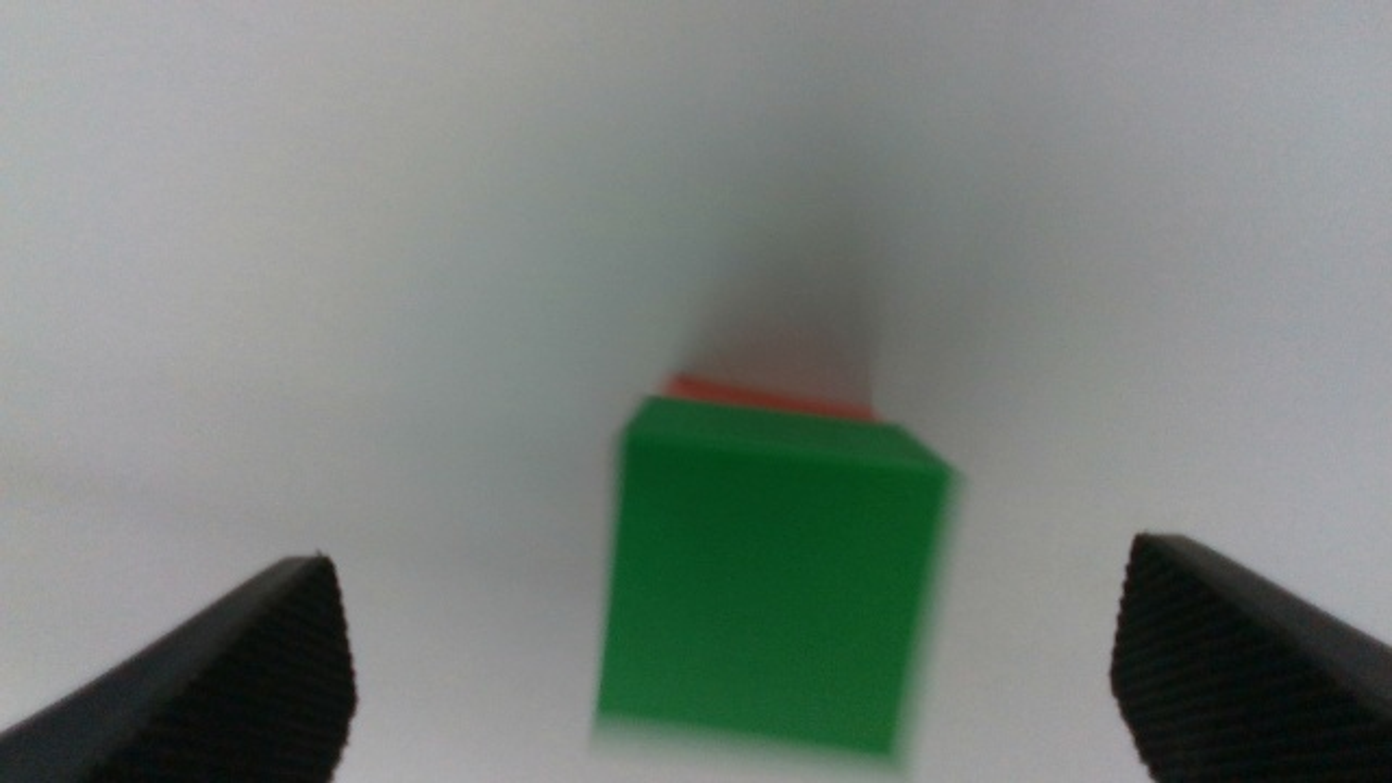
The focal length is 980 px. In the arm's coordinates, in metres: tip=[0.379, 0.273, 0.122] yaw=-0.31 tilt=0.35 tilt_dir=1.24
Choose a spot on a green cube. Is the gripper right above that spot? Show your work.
Green cube: at (779, 503)
Going straight down, the gripper lands at: (732, 608)
Gap right in the image ~ 0.006 m
Gap up in the image ~ 0.017 m
Image right, in the arm's axes = (cos(yaw), sin(yaw)) = (cos(-0.31), sin(-0.31)) = (0.952, -0.305)
Image up, in the arm's axes = (-sin(yaw), cos(yaw)) = (0.305, 0.952)
Move = gap right * image right + gap up * image up = 0.006 * (0.952, -0.305) + 0.017 * (0.305, 0.952) = (0.011, 0.014) m
Target = tip + move = (0.379, 0.273) + (0.011, 0.014) = (0.390, 0.287) m
Length of the move = sqrt(0.011**2 + 0.014**2) = 0.018 m
Lined up (within 0.02 m)? 0.018 < 0.02, so yes
